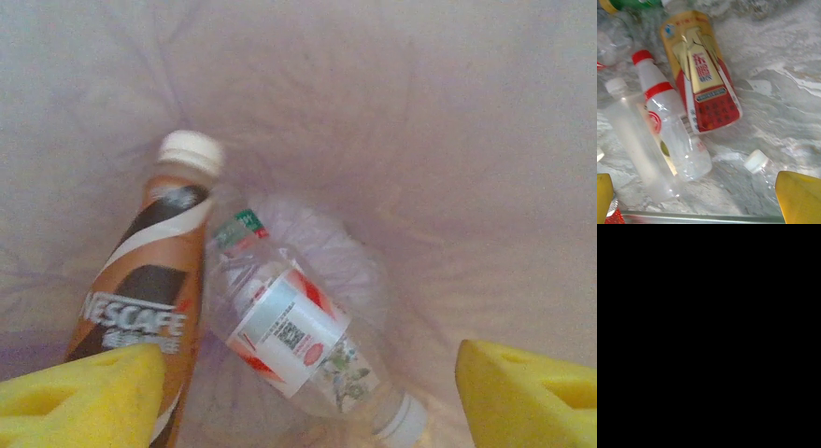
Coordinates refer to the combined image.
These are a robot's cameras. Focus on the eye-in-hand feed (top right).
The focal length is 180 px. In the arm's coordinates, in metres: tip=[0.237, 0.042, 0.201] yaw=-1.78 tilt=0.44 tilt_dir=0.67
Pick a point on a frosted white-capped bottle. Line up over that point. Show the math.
Frosted white-capped bottle: at (636, 149)
Going straight down, the gripper lands at: (731, 125)
Offset right in the image ~ -0.146 m
Offset up in the image ~ -0.051 m
Image right, in the arm's axes = (cos(yaw), sin(yaw)) = (cos(-1.78), sin(-1.78)) = (-0.208, -0.978)
Image up, in the arm's axes = (-sin(yaw), cos(yaw)) = (0.978, -0.208)
Move = offset right * image right + offset up * image up = -0.146 * (-0.208, -0.978) + (-0.051) * (0.978, -0.208) = (-0.020, 0.153) m
Target = tip + move = (0.237, 0.042) + (-0.020, 0.153) = (0.217, 0.195) m
Length of the move = sqrt((-0.020)**2 + 0.153**2) = 0.154 m
Lined up before the move (within 0.02 m)? 0.154 >= 0.02, so no
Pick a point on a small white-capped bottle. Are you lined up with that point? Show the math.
Small white-capped bottle: at (761, 165)
Going straight down, the gripper lands at: (731, 125)
Offset right in the image ~ 0.037 m
Offset up in the image ~ -0.062 m
Image right, in the arm's axes = (cos(yaw), sin(yaw)) = (cos(-1.78), sin(-1.78)) = (-0.208, -0.978)
Image up, in the arm's axes = (-sin(yaw), cos(yaw)) = (0.978, -0.208)
Move = offset right * image right + offset up * image up = 0.037 * (-0.208, -0.978) + (-0.062) * (0.978, -0.208) = (-0.068, -0.023) m
Target = tip + move = (0.237, 0.042) + (-0.068, -0.023) = (0.169, 0.019) m
Length of the move = sqrt((-0.068)**2 + (-0.023)**2) = 0.072 m
Lined up (within 0.02 m)? 0.072 >= 0.02, so no
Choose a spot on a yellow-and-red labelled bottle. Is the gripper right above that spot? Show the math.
Yellow-and-red labelled bottle: at (701, 75)
Going straight down, the gripper lands at: (731, 125)
Offset right in the image ~ -0.034 m
Offset up in the image ~ 0.057 m
Image right, in the arm's axes = (cos(yaw), sin(yaw)) = (cos(-1.78), sin(-1.78)) = (-0.208, -0.978)
Image up, in the arm's axes = (-sin(yaw), cos(yaw)) = (0.978, -0.208)
Move = offset right * image right + offset up * image up = -0.034 * (-0.208, -0.978) + 0.057 * (0.978, -0.208) = (0.063, 0.021) m
Target = tip + move = (0.237, 0.042) + (0.063, 0.021) = (0.300, 0.063) m
Length of the move = sqrt(0.063**2 + 0.021**2) = 0.066 m
Lined up (within 0.02 m)? 0.066 >= 0.02, so no
